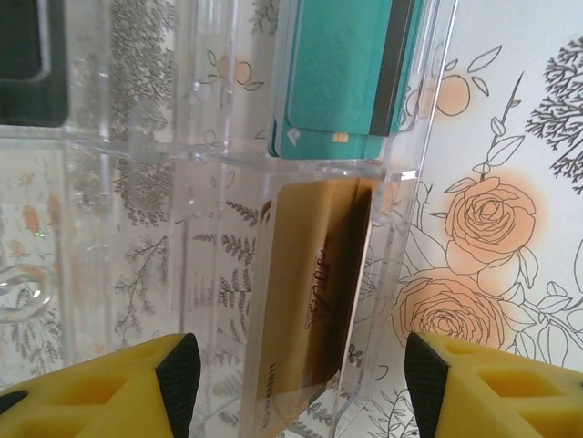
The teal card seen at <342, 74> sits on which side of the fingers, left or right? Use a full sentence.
Aligning the TCP with the teal card seen at <342, 74> requires a shift to the right.
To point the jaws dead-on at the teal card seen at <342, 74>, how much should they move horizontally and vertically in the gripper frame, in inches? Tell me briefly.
Move 0.4 inches to the right and 2.6 inches up.
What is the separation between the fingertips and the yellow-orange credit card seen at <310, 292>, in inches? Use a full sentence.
The separation between the fingertips and the yellow-orange credit card seen at <310, 292> measures 0.9 inches.
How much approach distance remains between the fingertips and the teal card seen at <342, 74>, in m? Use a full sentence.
Depth-wise, along the approach, the teal card seen at <342, 74> lies in front of the fingers by 0.032 meters.
